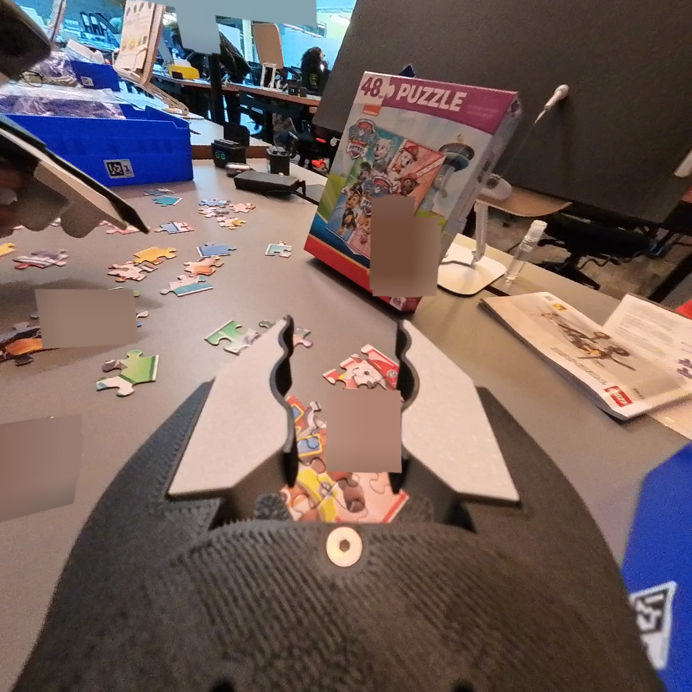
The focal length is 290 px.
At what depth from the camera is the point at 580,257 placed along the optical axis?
5.669 ft

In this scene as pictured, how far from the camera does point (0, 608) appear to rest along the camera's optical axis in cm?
13.2

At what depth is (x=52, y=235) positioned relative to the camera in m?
0.38

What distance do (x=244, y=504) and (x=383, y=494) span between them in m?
0.15

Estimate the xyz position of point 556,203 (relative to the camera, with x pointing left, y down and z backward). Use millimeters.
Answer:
(-209, -141, -288)

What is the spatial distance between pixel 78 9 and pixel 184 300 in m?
6.33

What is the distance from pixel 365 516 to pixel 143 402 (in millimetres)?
181

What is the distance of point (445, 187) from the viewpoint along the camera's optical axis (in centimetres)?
28.7

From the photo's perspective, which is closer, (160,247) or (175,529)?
(175,529)

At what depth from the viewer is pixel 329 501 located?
0.603 feet

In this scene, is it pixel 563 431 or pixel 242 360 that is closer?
pixel 242 360

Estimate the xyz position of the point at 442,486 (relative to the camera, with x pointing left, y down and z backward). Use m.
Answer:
(-0.021, 0.031, -0.064)

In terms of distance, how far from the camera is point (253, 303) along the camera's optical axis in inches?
12.97

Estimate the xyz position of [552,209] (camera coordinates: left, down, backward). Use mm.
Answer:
(-208, -137, -292)

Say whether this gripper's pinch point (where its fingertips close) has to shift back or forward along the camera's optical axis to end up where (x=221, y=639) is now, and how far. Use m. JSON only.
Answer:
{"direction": "back", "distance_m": 0.112}

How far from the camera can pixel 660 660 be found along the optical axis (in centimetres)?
11.4

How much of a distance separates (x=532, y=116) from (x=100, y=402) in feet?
1.51

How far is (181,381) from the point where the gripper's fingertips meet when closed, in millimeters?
165

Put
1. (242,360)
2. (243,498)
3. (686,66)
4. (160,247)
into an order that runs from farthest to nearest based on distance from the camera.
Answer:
1. (160,247)
2. (686,66)
3. (242,360)
4. (243,498)

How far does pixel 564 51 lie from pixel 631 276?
3124 mm

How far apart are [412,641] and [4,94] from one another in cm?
87.4

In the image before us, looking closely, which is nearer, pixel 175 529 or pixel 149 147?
pixel 175 529

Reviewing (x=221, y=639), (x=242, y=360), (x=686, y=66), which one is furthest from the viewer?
(x=686, y=66)

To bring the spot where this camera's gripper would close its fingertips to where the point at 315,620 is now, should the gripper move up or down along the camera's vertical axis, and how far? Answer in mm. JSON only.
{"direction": "down", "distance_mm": 54}

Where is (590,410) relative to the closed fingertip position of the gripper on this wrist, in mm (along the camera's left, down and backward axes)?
(-228, 75, -119)

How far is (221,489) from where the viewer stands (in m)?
0.06

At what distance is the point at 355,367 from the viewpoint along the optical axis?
27.5 centimetres
